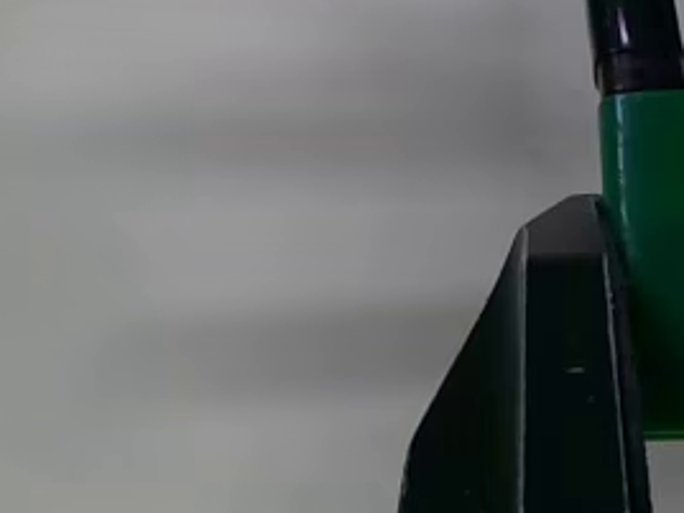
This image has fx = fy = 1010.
Query: Verify: the spot at pixel (238, 363) has smaller depth from the camera than the cap located at (652, 213). Answer yes or no.
Result: no
Query: Can you tell how far the spot at pixel (611, 192) is from the camera?
Result: 93 millimetres
Query: Would you say the spot at pixel (631, 396) sits under 100 millimetres away from the camera? Answer yes or no.
Result: yes
Query: Can you tell how far the spot at pixel (261, 266) is from the camera?
Result: 183 millimetres
